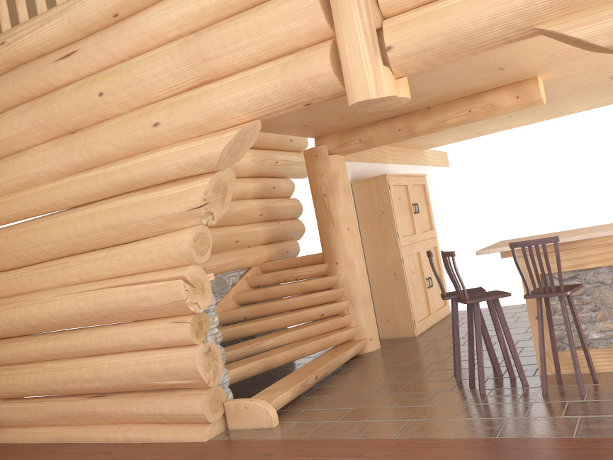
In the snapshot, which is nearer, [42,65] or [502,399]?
[502,399]

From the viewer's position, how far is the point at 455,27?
14.5 ft

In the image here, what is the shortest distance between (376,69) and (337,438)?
2.96 metres

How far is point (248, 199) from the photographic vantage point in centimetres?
932

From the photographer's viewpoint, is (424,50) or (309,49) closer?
(424,50)

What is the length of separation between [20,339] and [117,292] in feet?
5.99

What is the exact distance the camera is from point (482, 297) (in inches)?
225

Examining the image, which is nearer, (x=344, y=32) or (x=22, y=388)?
(x=344, y=32)

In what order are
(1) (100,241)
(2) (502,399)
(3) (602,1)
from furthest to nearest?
1. (1) (100,241)
2. (2) (502,399)
3. (3) (602,1)

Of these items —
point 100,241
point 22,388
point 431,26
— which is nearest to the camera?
point 431,26

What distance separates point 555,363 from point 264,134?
570 centimetres

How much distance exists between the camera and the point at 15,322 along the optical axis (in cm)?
683

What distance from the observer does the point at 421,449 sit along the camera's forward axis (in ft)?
14.9

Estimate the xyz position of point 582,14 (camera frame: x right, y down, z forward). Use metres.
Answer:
(1.78, -1.39, 4.11)

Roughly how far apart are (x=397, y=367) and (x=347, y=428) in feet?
6.89

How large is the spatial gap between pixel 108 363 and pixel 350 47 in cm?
391

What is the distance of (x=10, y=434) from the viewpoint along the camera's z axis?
711cm

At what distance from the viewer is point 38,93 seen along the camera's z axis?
671cm

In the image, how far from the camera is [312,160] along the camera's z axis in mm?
8713

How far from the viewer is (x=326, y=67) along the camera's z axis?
16.1 ft

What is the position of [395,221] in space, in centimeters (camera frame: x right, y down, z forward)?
(130, -12, 917)

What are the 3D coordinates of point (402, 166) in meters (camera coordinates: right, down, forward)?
(1.77, -1.17, 11.62)

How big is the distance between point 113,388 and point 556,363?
4.27m
